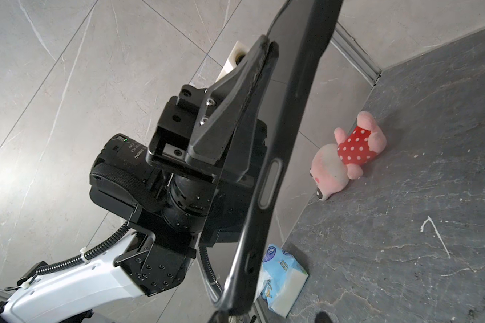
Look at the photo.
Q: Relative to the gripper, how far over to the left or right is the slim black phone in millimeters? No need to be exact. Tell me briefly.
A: Just about 14 millimeters to the right.
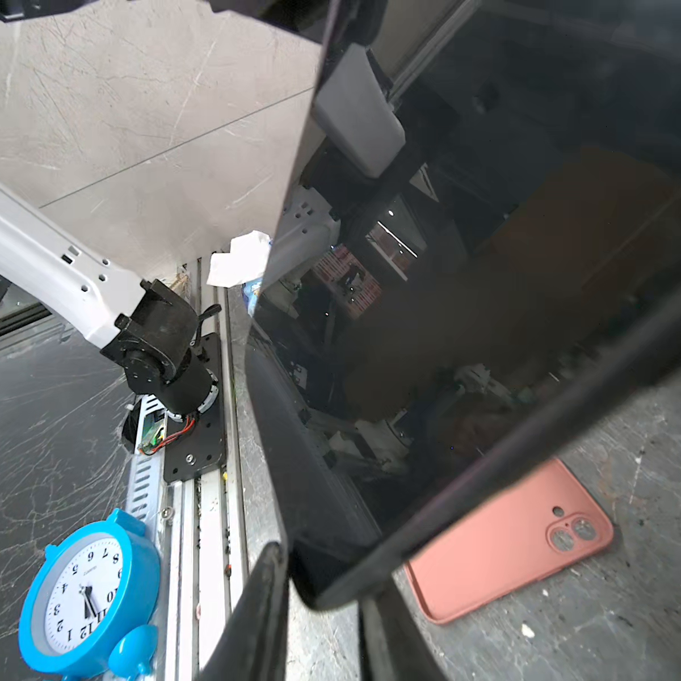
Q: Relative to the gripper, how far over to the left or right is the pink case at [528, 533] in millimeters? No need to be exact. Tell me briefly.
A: Just about 154 millimeters to the right.
